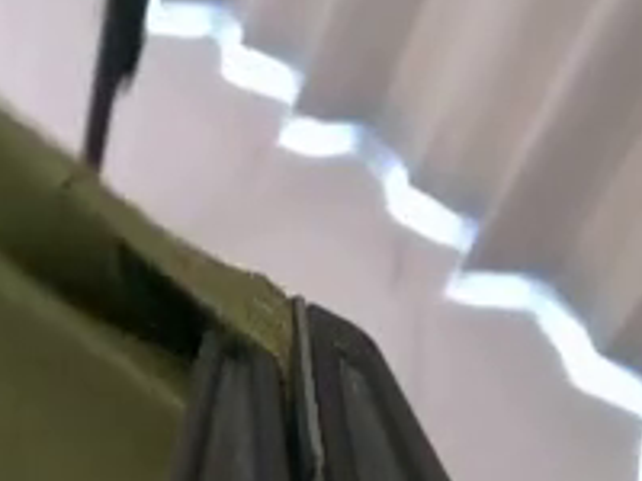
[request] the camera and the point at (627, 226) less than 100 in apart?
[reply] yes
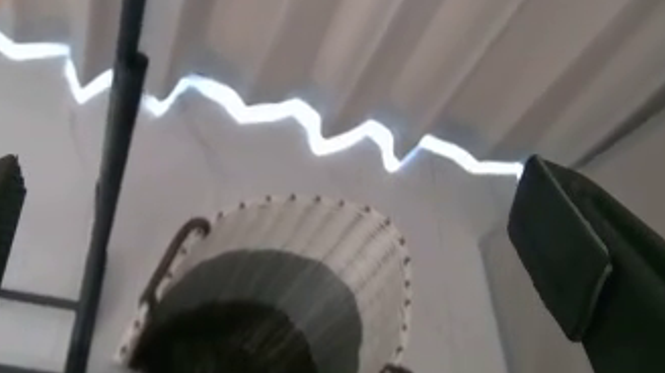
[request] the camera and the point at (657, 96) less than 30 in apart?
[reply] no
